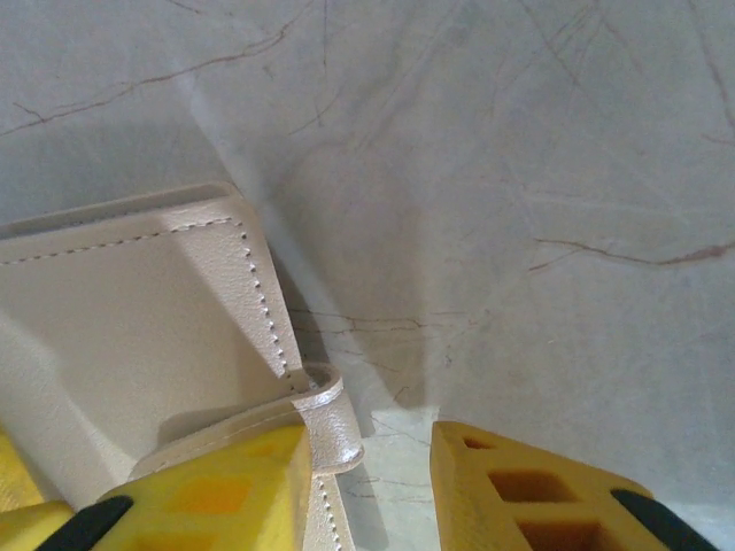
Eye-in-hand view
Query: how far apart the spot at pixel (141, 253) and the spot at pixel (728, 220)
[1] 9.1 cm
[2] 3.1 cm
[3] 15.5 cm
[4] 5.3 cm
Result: 1
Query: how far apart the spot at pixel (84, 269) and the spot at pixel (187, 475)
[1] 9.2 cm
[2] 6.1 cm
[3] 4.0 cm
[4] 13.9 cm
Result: 3
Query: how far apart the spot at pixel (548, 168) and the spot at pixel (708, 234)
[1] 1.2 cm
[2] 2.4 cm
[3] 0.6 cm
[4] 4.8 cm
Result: 2
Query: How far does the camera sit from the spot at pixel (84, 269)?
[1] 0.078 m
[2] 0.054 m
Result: 1
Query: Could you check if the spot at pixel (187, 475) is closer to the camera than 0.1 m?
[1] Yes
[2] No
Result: 1
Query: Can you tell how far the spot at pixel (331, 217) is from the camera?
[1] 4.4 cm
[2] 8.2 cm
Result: 2
